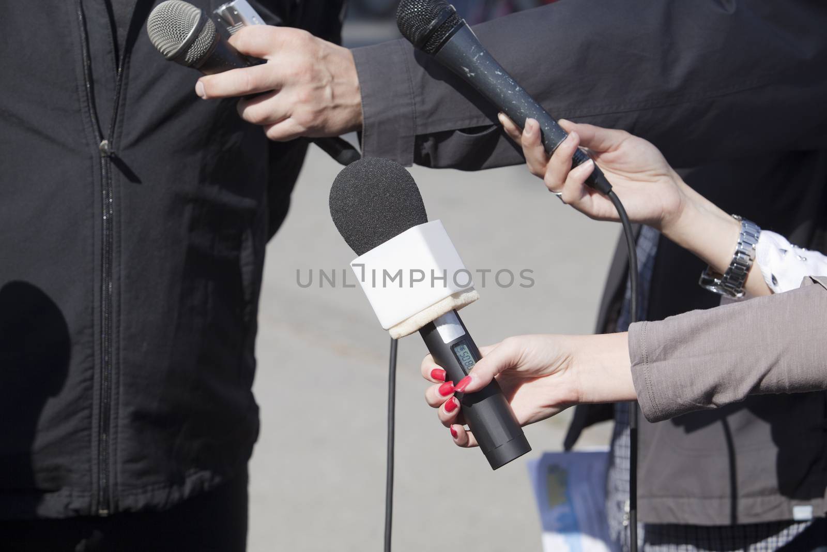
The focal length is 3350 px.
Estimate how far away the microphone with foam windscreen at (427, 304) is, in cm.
275.8
